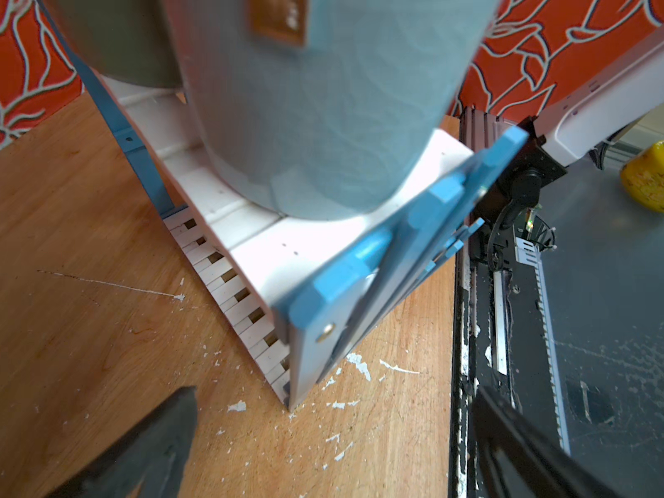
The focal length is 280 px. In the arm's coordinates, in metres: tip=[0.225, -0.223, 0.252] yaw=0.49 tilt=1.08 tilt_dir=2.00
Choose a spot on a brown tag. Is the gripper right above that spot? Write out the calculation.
Brown tag: pixel (279, 22)
Going straight down, the gripper lands at: (304, 431)
Offset right in the picture ≈ -0.019 m
Offset up in the picture ≈ 0.039 m
Picture right, in the arm's axes = (cos(yaw), sin(yaw)) = (cos(0.49), sin(0.49)) = (0.882, 0.471)
Picture up, in the arm's axes = (-sin(yaw), cos(yaw)) = (-0.471, 0.882)
Move = offset right × picture right + offset up × picture up = -0.019 × (0.882, 0.471) + 0.039 × (-0.471, 0.882) = (-0.035, 0.025) m
Target = tip + move = (0.225, -0.223) + (-0.035, 0.025) = (0.190, -0.198) m
Length of the move = √((-0.035)² + 0.025²) = 0.043 m
Lined up (within 0.02 m)? 0.043 ≥ 0.02, so no
